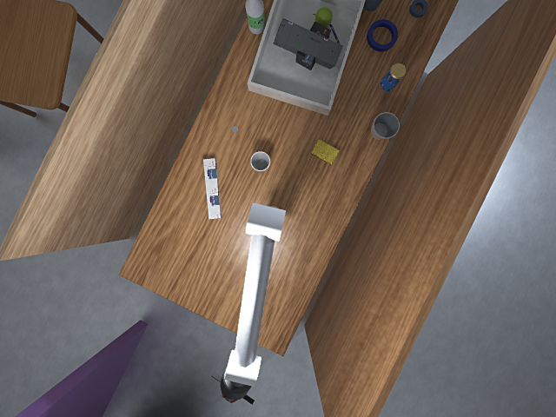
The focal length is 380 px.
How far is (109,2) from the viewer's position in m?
1.99

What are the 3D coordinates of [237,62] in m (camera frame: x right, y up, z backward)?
(-0.147, 0.528, -1.373)

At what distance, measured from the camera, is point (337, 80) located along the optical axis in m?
1.30

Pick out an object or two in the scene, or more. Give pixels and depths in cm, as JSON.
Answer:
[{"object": "can", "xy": [393, 76], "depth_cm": 124.0}, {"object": "cup", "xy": [385, 126], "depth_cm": 136.5}, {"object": "sponge", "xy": [325, 151], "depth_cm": 134.3}]

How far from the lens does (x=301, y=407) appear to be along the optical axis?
6.450 ft

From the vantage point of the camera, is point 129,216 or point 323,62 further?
point 129,216

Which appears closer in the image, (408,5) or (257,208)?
(257,208)

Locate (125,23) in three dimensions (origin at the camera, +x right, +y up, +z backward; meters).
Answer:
(-0.442, 0.535, -1.097)

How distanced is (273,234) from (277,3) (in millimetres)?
995

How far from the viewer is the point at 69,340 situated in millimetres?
1974

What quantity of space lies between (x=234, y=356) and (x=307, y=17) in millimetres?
1174

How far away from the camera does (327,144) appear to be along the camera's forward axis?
4.407 ft

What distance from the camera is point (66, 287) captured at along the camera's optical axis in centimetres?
197.7

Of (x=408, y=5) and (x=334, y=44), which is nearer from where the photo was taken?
(x=334, y=44)

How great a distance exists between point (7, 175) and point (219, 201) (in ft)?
4.54

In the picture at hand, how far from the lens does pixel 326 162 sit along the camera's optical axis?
1.36 m

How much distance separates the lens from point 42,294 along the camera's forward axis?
1.98 metres

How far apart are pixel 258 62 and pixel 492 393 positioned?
2.00 m
